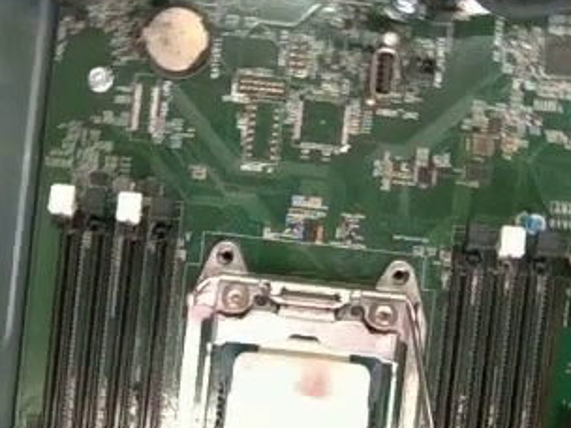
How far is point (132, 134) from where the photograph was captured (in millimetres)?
239

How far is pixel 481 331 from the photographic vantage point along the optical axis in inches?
9.23

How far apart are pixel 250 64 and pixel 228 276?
0.068 m

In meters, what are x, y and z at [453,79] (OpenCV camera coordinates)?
(0.054, -0.043, 0.240)

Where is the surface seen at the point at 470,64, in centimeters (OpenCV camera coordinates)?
(5.9, -4.8, 24.0)

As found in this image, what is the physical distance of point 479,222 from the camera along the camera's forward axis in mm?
222

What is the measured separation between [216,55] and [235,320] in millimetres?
84

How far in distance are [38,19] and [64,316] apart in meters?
0.093

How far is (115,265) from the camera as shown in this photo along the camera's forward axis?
23.7 centimetres

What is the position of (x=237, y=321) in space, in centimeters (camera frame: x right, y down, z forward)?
(-1.5, 3.4, 23.2)

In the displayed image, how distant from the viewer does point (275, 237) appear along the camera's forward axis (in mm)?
239

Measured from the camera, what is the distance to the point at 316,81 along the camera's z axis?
0.785ft

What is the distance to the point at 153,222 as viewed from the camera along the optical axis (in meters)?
0.225

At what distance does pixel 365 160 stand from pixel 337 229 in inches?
0.94

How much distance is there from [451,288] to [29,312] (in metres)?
0.135

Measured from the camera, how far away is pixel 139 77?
9.41 inches

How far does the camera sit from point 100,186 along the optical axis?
9.36 inches

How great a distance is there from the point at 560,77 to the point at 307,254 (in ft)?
0.323
